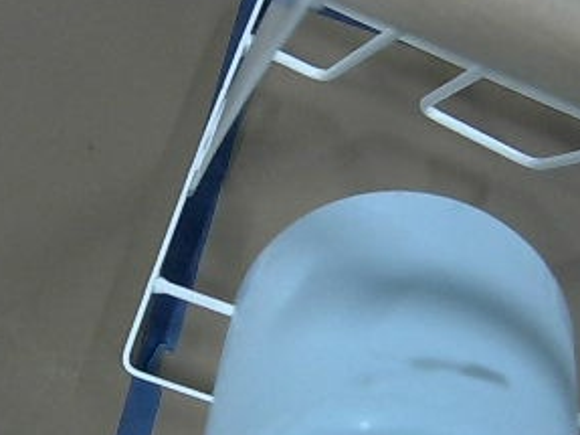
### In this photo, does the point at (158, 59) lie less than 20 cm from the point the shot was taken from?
No

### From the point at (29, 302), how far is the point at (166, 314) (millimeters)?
40 mm or so.

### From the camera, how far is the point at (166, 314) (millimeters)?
Around 278 mm.

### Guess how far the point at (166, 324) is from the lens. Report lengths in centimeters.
Close to 27.7 cm.

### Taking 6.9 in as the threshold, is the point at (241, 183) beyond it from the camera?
Yes

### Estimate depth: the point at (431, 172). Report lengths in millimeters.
That's 299 mm.

